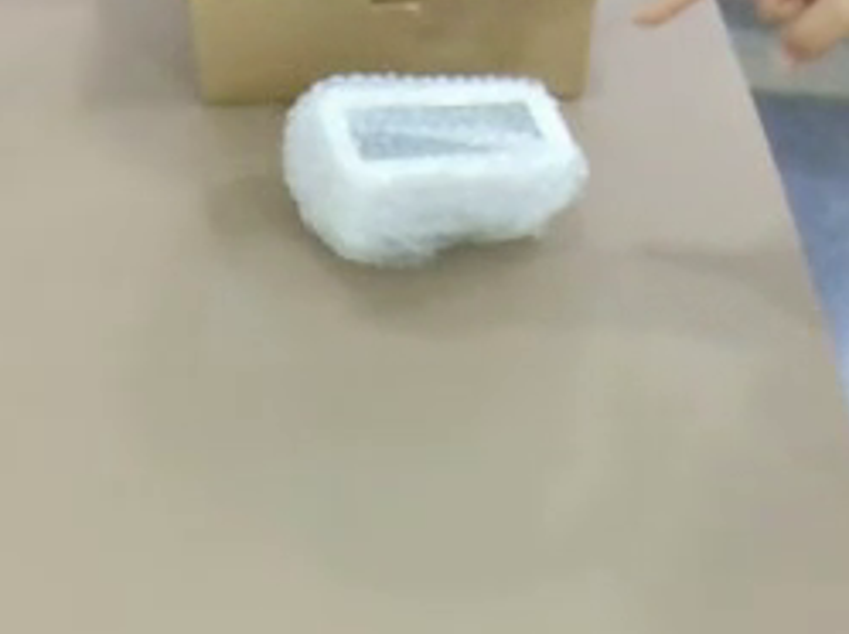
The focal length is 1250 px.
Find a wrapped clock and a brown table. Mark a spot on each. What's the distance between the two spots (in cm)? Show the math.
Wrapped clock: pixel (427, 165), depth ≈ 62.3 cm
Brown table: pixel (254, 543), depth ≈ 57.7 cm
Difference across the image ≈ 21.0 cm
Depth difference = 62.3 - 57.7 = 4.6 cm
Total distance = √(difference across the image² + depth difference²) = √(21.0² + 4.6²) = 21.5 cm
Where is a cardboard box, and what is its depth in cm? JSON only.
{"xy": [240, 28], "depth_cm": 70.2}
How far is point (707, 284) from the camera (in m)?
0.66
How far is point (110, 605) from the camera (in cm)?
56.1
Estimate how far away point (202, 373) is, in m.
0.63
